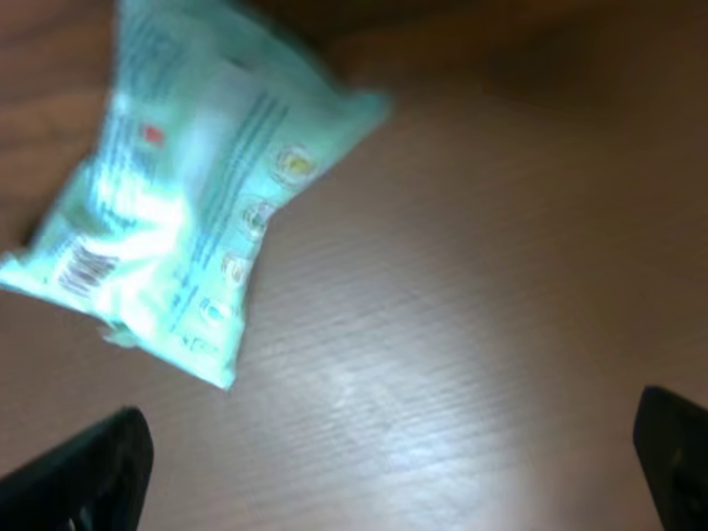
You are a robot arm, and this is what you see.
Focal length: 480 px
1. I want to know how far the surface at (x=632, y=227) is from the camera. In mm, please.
187
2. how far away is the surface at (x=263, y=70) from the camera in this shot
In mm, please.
134
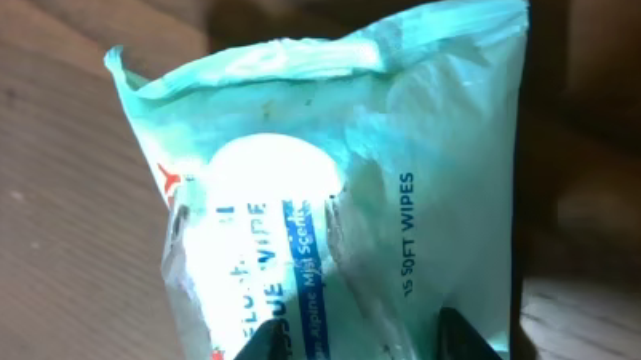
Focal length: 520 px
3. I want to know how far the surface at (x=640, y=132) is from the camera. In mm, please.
84
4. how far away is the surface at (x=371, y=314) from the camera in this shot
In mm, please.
87
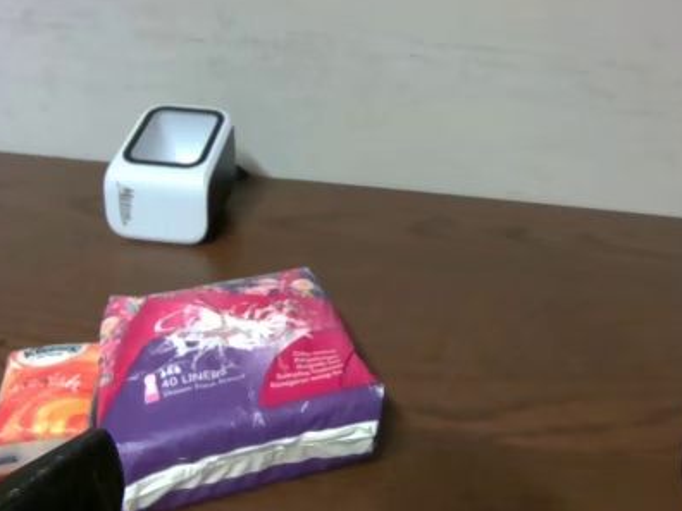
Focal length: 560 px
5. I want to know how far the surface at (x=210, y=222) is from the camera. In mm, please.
497
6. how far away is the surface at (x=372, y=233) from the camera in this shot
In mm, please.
528
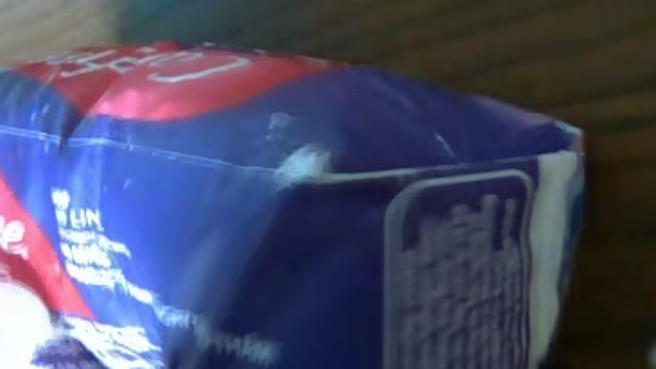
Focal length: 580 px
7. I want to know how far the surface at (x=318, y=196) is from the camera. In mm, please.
64
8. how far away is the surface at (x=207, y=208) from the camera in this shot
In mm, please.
71
